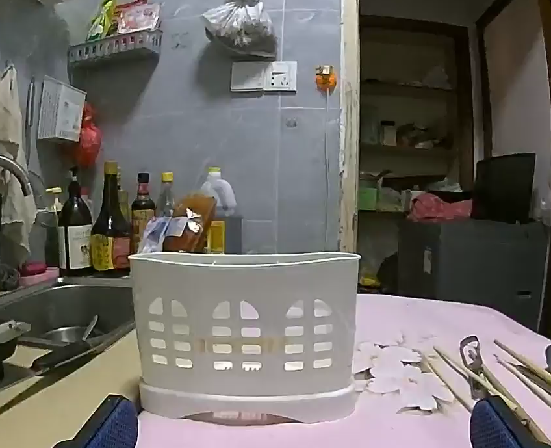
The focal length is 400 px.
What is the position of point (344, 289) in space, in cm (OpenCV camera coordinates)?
(5.2, 4.8, 29.3)

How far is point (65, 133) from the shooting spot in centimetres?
89.2

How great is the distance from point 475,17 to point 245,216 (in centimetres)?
204.0

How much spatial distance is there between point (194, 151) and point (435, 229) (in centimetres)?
88.6

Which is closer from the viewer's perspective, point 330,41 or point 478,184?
point 330,41

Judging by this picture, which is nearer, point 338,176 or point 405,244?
point 338,176

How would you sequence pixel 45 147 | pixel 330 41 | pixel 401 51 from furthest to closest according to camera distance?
1. pixel 401 51
2. pixel 330 41
3. pixel 45 147

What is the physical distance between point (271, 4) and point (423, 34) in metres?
1.609

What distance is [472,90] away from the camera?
80.83 inches

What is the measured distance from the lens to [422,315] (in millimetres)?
580

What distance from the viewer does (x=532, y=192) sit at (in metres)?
1.392

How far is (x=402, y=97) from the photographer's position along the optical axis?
7.402 ft

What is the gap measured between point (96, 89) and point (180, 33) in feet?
0.964

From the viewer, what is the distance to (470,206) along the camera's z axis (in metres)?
1.839

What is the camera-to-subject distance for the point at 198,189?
104.1 cm

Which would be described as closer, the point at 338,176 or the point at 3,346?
the point at 3,346

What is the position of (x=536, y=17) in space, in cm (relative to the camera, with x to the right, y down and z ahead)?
(109.4, -95.8, 129.7)

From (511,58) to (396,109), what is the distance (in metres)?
0.793

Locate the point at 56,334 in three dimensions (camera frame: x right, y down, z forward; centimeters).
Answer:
(-47.3, 21.8, 73.8)

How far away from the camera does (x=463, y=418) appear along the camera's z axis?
273mm

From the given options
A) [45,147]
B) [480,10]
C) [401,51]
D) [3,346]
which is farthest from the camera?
[401,51]

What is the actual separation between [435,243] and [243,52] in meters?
0.919

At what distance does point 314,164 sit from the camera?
1.014 meters
